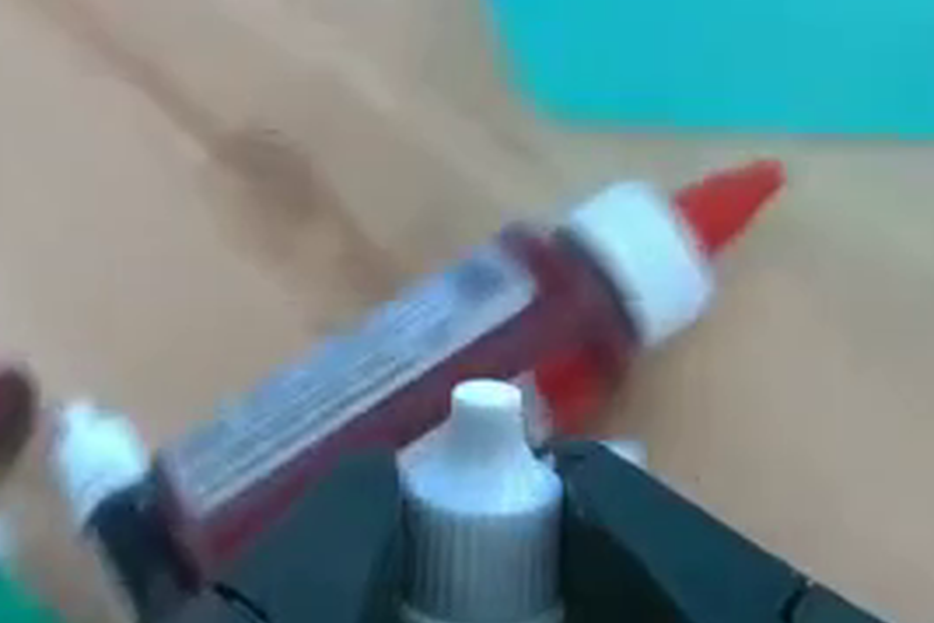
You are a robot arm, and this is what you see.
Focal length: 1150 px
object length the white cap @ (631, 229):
1.1 in.
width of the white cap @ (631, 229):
0.6 in.
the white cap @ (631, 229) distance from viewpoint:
7.6 in.
